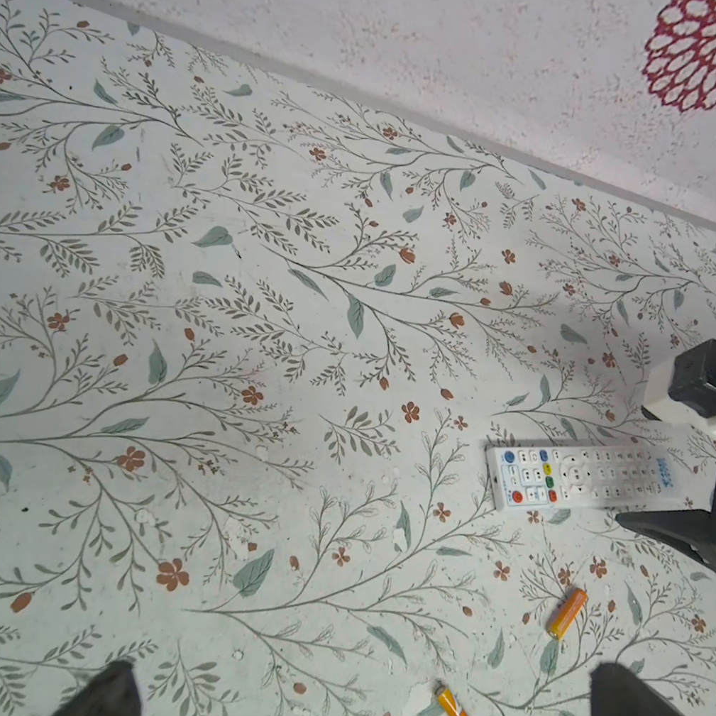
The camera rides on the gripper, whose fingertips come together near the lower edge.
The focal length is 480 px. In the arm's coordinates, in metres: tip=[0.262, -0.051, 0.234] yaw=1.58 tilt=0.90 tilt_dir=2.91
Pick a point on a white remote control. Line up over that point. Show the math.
White remote control: pixel (541, 478)
Going straight down, the gripper lands at: (259, 654)
Gap right in the picture ≈ 0.227 m
Gap up in the picture ≈ 0.123 m
Picture right, in the arm's axes = (cos(yaw), sin(yaw)) = (cos(1.58), sin(1.58)) = (-0.009, 1.000)
Picture up, in the arm's axes = (-sin(yaw), cos(yaw)) = (-1.000, -0.009)
Move = gap right · picture right + gap up · picture up = 0.227 · (-0.009, 1.000) + 0.123 · (-1.000, -0.009) = (-0.125, 0.226) m
Target = tip + move = (0.262, -0.051) + (-0.125, 0.226) = (0.137, 0.175) m
Distance to move = √((-0.125)² + 0.226²) = 0.258 m
Lined up to begin with (within 0.02 m)? 0.258 ≥ 0.02, so no
